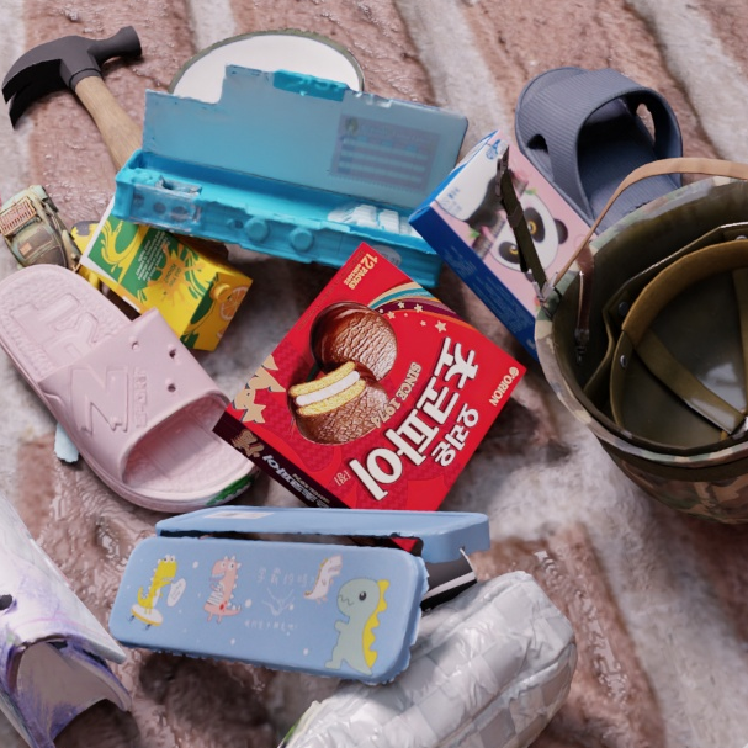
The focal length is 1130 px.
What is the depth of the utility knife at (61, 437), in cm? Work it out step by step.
Edges: (88, 222), (70, 465)
Actual size across the view ≈ 17.4 cm
Size in pixels = sqrt((88 - 70)^2 + (465 - 222)^2) = 244 px
Depth = focal length * actual size / size in pixels = 1130 * 17.4 / 244 = 80.6 cm
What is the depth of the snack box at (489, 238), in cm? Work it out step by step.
Edges: (409, 218), (536, 355)
Actual size across the view ≈ 12.4 cm
Size in pixels = sqrt((536 - 409)^2 + (355 - 218)^2) = 187 px
Depth = focal length * actual size / size in pixels = 1130 * 12.4 / 187 = 74.9 cm
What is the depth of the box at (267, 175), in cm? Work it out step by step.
Edges: (113, 195), (440, 260)
Actual size across the view ≈ 22.8 cm
Size in pixels = sqrt((440 - 113)^2 + (260 - 195)^2) = 333 px
Depth = focal length * actual size / size in pixels = 1130 * 22.8 / 333 = 77.4 cm
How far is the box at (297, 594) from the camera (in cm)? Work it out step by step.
Edges: (122, 575), (468, 587)
Actual size across the view ≈ 18.3 cm
Size in pixels = sqrt((468 - 122)^2 + (587 - 575)^2) = 346 px
Depth = focal length * actual size / size in pixels = 1130 * 18.3 / 346 = 59.8 cm
